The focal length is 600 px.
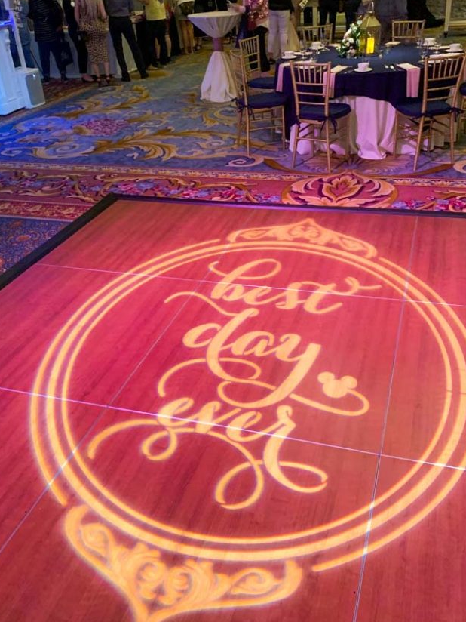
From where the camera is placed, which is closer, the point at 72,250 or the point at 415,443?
the point at 415,443

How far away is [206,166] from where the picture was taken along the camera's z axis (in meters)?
5.41

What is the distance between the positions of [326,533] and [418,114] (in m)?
3.83

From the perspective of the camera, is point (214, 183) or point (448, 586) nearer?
point (448, 586)

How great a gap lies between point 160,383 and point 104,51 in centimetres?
742

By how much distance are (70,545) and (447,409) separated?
1.56 m

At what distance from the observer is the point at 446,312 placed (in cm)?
307

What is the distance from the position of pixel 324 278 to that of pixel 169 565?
196 centimetres

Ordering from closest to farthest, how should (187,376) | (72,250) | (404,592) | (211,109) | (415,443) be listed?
(404,592) < (415,443) < (187,376) < (72,250) < (211,109)

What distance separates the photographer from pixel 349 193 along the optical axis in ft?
15.1

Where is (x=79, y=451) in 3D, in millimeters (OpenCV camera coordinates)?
(-618, 566, 2400)

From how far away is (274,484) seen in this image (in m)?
2.20

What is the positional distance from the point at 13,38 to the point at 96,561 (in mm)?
8810

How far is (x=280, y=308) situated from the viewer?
321cm

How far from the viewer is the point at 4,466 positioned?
2.35 meters

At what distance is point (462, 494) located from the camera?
2.11m

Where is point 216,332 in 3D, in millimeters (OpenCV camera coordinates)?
(-87, 110, 3056)

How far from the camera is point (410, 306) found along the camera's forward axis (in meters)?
3.14

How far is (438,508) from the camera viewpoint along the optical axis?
2.07m

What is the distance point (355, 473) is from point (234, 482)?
0.45 metres

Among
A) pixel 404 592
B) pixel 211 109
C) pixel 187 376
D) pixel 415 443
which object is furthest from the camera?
pixel 211 109

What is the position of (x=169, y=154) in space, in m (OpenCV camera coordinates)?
(-0.62, -1.51, 5.79)

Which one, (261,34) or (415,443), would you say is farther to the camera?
(261,34)
